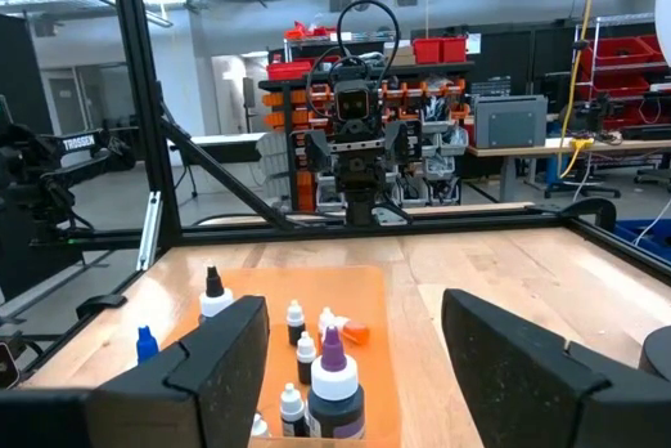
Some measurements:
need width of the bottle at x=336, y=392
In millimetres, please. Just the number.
26
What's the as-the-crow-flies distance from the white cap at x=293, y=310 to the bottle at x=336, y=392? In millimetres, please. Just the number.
194
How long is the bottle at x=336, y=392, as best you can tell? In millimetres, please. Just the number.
64
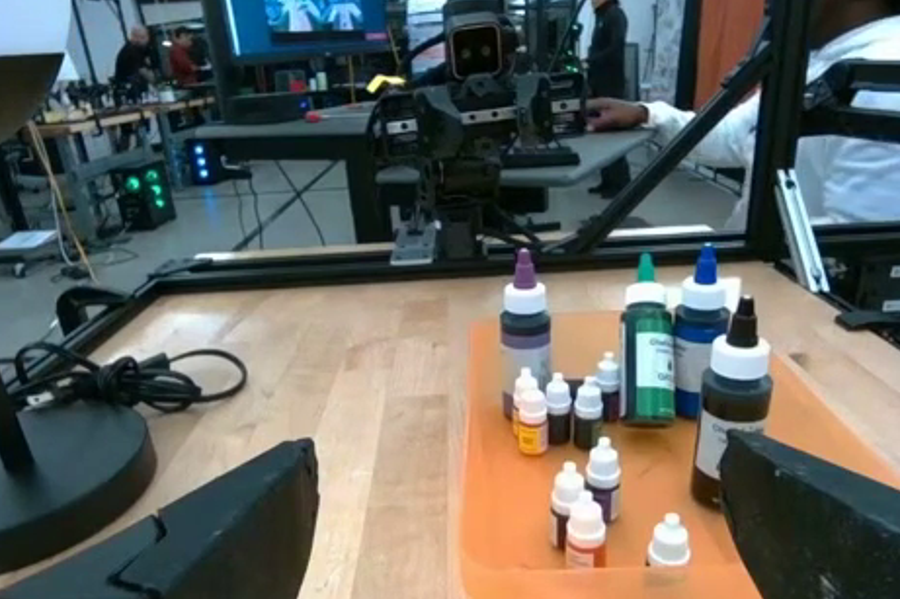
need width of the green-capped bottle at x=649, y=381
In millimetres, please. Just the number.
32
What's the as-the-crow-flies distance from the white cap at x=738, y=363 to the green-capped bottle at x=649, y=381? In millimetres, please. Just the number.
89
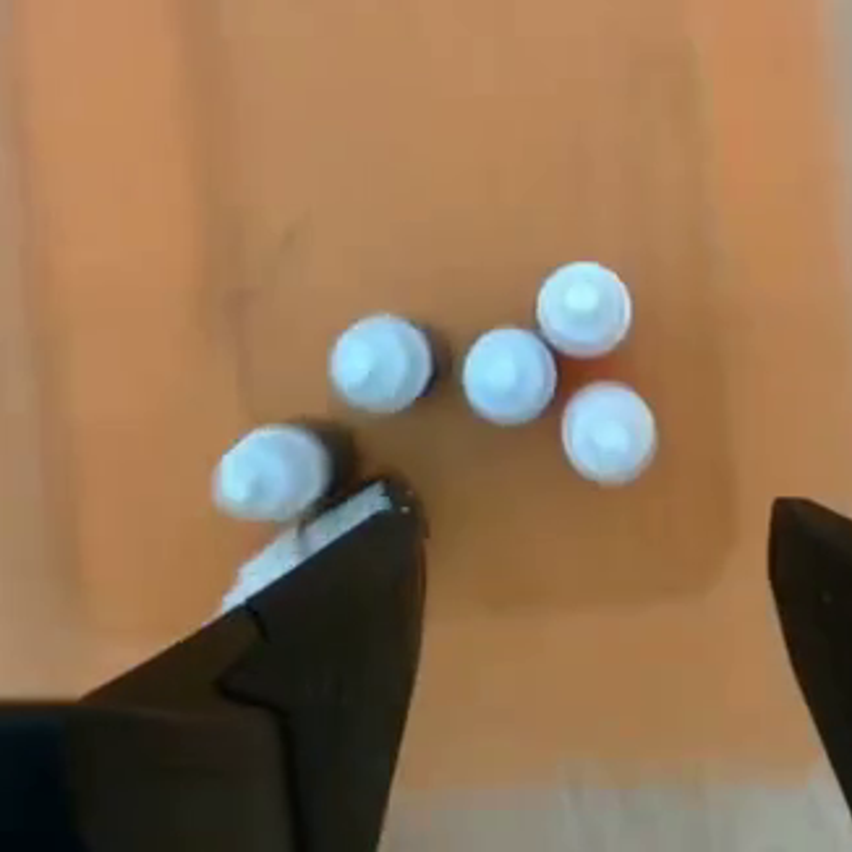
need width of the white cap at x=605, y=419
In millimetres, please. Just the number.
18
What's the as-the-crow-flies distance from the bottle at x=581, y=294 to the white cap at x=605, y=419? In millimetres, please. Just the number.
25
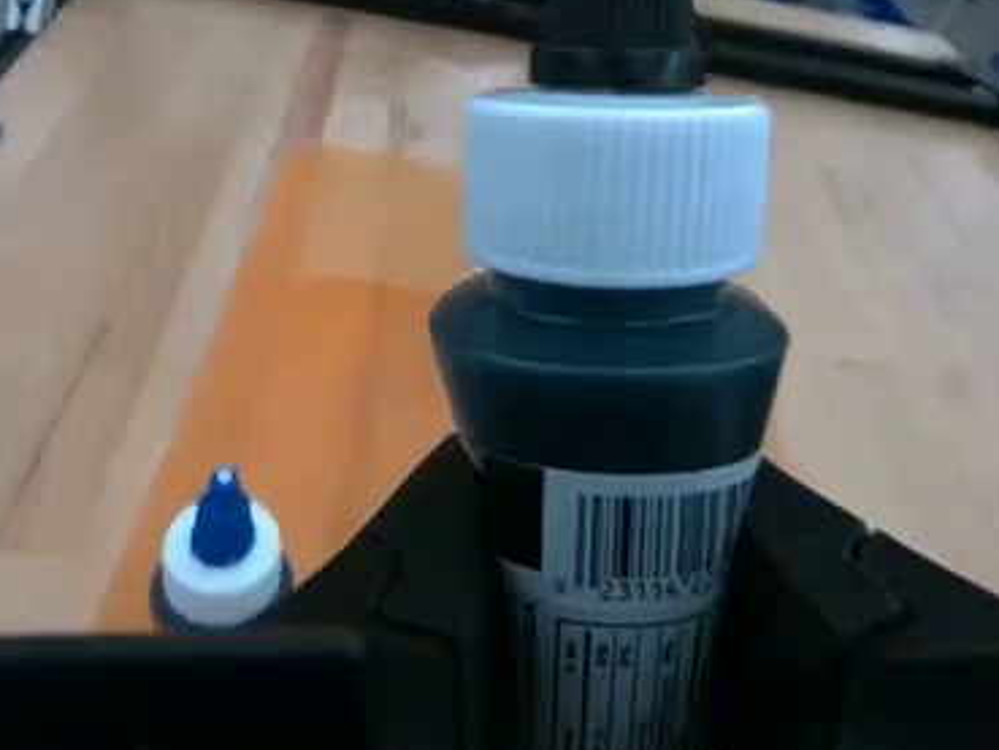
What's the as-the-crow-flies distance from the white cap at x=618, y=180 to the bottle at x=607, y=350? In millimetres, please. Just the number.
14
